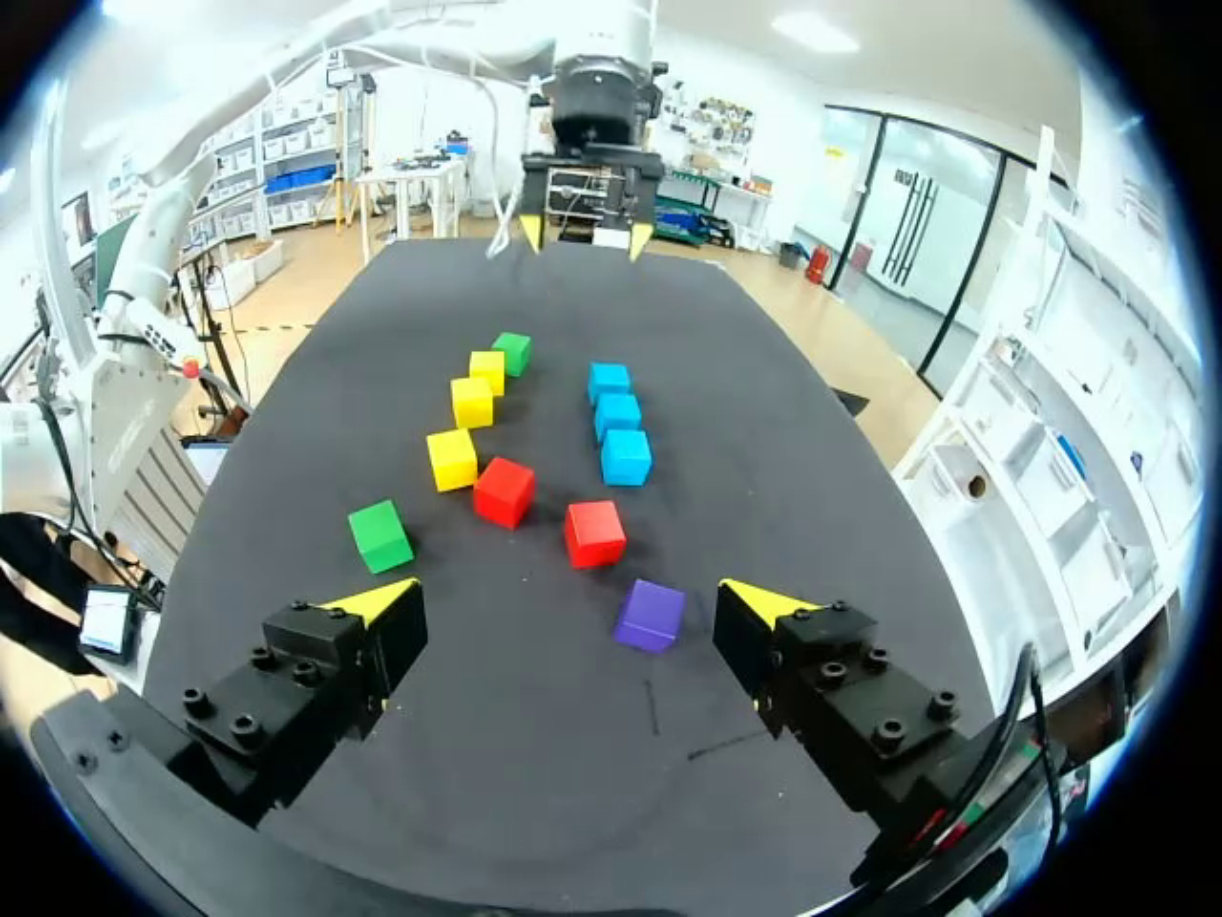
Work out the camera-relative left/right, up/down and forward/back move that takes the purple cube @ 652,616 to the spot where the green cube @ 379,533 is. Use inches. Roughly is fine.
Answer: 6 inches left, 2 inches up, 0 inches forward
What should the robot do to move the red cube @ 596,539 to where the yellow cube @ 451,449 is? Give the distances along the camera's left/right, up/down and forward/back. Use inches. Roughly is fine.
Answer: 4 inches left, 2 inches up, 1 inch forward
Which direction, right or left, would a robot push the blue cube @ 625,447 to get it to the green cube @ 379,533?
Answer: Left
